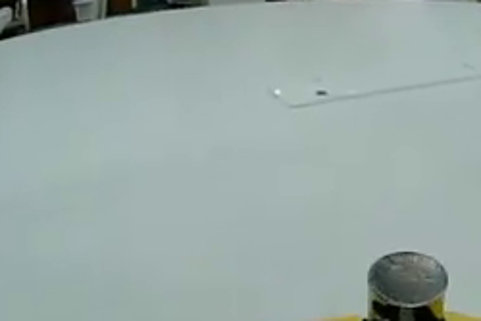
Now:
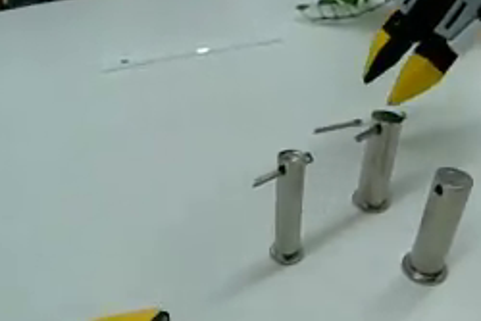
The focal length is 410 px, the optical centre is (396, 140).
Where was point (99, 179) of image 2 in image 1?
out of view
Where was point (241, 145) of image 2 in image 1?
out of view
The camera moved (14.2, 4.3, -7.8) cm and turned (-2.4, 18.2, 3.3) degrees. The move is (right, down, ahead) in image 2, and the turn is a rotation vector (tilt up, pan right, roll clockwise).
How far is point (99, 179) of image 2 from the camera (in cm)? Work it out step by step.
Same point in image 1: out of view, so can't triangulate
Estimated depth: about 22.5 cm
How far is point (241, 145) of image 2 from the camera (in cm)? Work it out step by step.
Same point in image 1: out of view, so can't triangulate
Estimated depth: about 30.8 cm
